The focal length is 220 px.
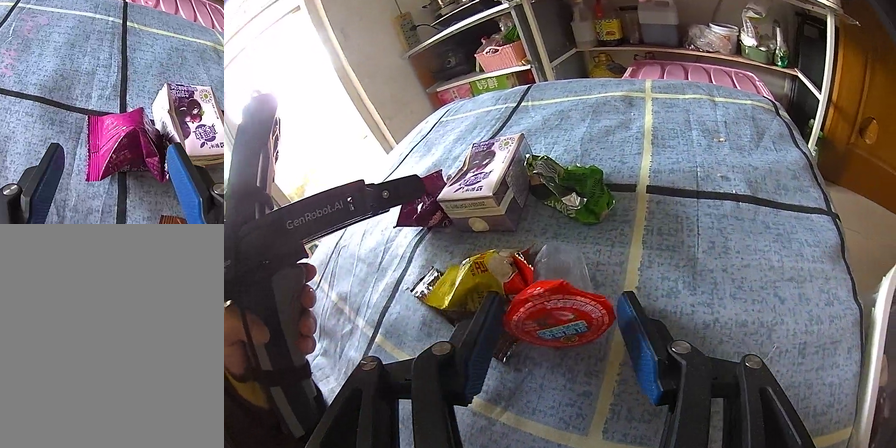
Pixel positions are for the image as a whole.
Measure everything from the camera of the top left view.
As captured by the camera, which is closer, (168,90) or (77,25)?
(168,90)

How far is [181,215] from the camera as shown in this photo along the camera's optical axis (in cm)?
14.9

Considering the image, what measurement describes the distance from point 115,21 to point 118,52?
6.5cm

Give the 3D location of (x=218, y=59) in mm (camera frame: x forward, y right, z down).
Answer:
(284, 159, -74)

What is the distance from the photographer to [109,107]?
0.644 ft

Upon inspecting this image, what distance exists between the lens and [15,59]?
0.674 ft

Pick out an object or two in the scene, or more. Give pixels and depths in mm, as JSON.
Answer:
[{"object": "magenta wrapper", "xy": [119, 146], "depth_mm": 139}, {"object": "blue checked tablecloth", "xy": [49, 63], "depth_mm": 212}]

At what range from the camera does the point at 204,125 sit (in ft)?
0.537

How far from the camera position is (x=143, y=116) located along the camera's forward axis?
15.4cm

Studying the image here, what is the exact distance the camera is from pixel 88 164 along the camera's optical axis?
0.512 ft

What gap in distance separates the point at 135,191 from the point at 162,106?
7.2cm

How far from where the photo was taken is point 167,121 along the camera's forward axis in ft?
0.535

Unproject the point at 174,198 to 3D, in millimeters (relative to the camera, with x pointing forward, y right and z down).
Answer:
(156, 48, 69)

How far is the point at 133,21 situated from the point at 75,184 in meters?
0.236

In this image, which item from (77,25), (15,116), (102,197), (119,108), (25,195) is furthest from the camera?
(77,25)

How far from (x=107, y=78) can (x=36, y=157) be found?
4.18 inches

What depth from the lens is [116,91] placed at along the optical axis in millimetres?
209
